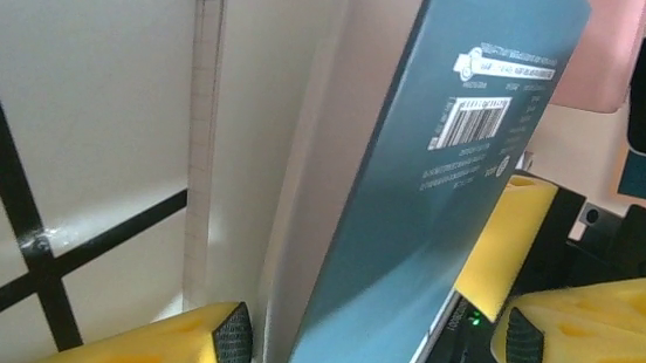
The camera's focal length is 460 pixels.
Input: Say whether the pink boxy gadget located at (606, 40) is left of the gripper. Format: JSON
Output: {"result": false}
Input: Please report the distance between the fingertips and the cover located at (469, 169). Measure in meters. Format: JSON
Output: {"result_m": 0.039}
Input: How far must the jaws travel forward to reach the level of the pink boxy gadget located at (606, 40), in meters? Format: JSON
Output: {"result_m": 0.077}
